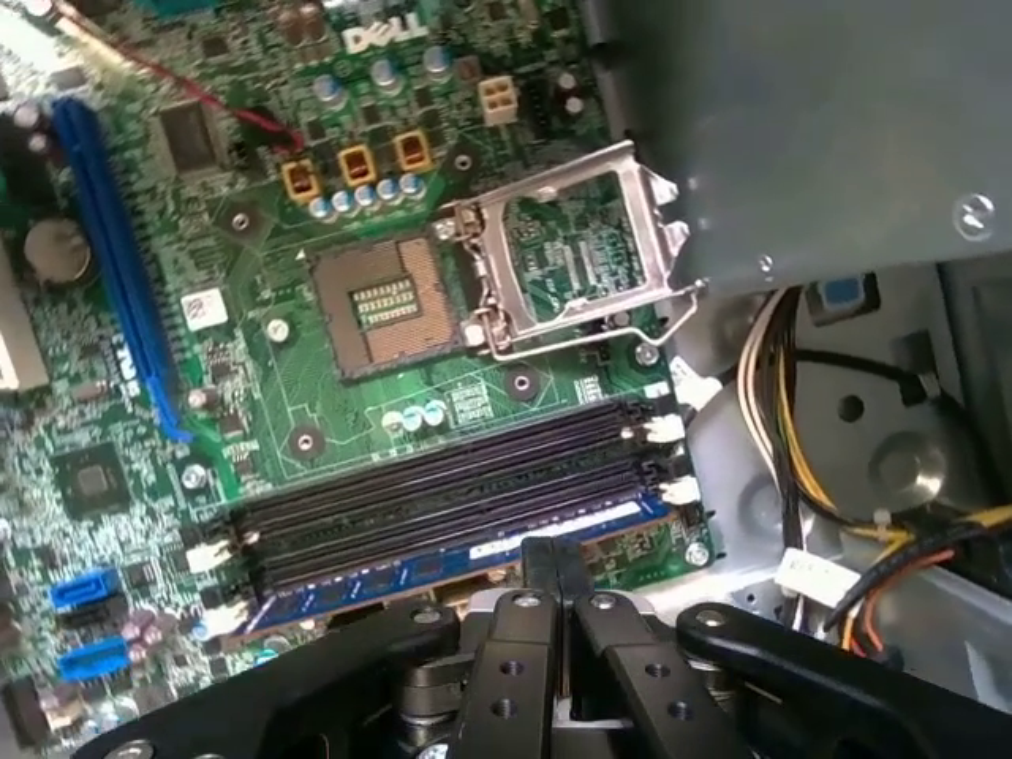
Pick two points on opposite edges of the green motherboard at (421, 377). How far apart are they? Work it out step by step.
Actual span ~ 20.8 cm
Opposite edges: (15, 377), (668, 377)
Apparent span = 668 - 15 = 653 px
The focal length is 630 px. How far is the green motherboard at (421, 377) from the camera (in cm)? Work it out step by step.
Distance from the camera = focal length * actual span / apparent span = 630 * 20.8 / 653 = 20.1 cm
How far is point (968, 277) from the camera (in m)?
0.22
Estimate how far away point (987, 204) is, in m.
0.08
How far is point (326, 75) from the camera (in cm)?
19.9
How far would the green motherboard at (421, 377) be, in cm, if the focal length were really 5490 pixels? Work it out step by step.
Distance from the camera = focal length * actual span / apparent span = 5490 * 20.8 / 653 = 174.9 cm
